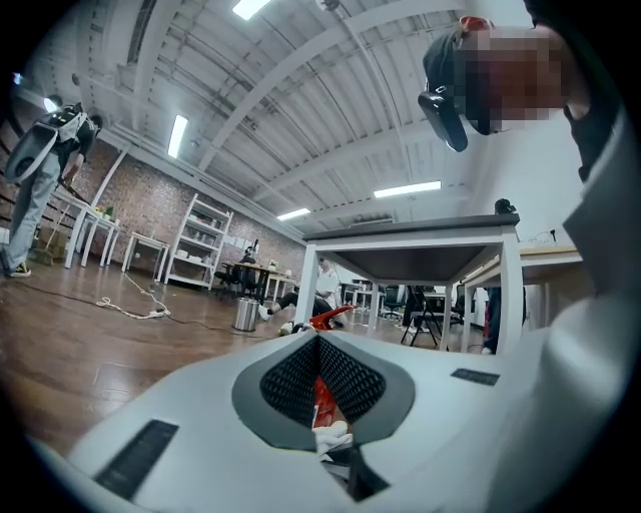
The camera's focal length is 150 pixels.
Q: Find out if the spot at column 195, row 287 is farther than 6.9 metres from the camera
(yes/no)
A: No
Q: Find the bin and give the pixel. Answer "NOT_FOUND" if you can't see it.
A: column 246, row 315
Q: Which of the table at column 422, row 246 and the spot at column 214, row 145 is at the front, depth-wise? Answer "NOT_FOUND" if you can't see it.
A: The table at column 422, row 246
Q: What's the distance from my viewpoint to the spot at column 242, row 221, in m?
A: 4.24 metres
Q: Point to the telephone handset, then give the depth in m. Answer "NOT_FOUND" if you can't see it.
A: NOT_FOUND
